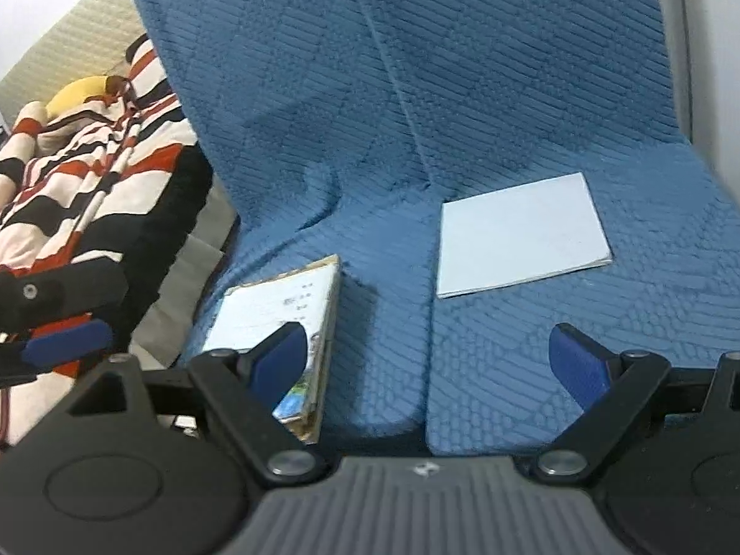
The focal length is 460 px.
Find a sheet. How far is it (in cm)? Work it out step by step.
Pixel: (520, 238)
Endpoints: (439, 252), (598, 217)
Apparent size = √((598 − 439)² + (252 − 217)²) = 163 px
Physical size ≈ 19.5 cm
Depth = focal length × physical size / apparent size = 460 × 19.5 / 163 = 55.0 cm
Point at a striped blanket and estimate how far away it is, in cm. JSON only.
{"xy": [78, 184], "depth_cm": 80.4}
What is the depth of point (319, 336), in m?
0.450
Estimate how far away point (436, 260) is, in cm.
55.5
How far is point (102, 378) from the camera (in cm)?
7.1
